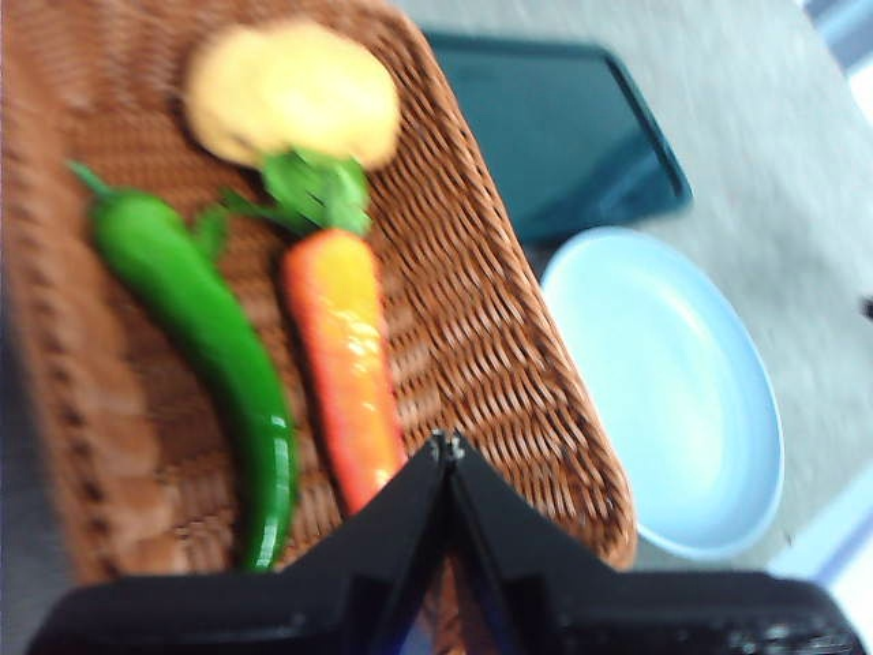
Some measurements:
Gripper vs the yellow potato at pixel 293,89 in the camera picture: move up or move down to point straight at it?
up

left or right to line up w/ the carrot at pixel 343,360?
left

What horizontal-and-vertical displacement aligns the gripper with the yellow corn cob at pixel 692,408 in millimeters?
I can't tell, because I don't see any yellow corn cob.

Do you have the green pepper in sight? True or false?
true

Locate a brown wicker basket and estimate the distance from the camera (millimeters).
505,343, 284 mm

